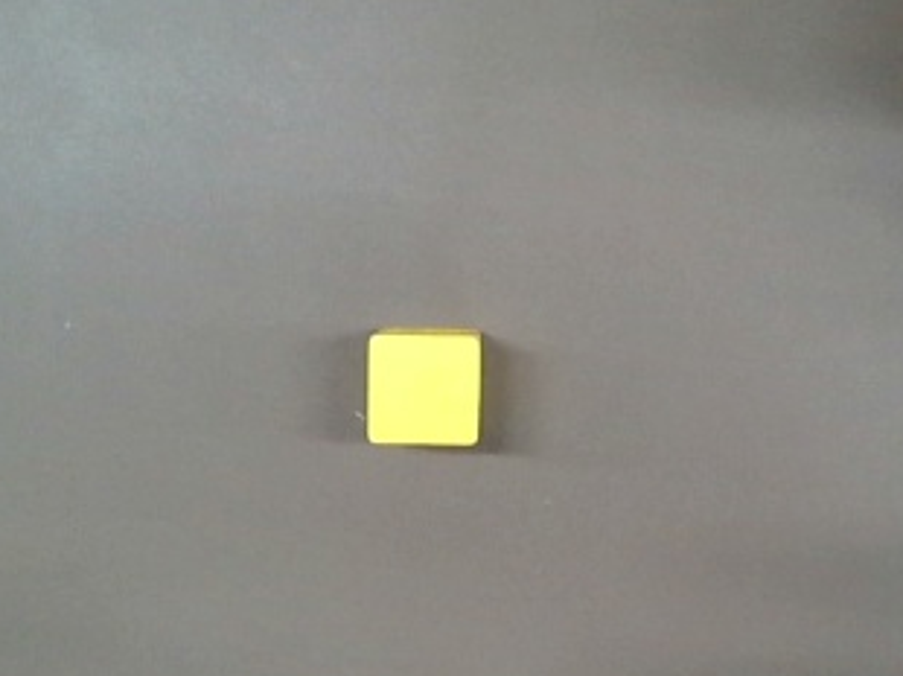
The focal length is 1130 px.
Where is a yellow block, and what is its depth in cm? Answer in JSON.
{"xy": [423, 371], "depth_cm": 49.9}
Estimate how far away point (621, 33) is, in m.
0.533
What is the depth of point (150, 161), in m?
0.540
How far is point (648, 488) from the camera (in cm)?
55.7
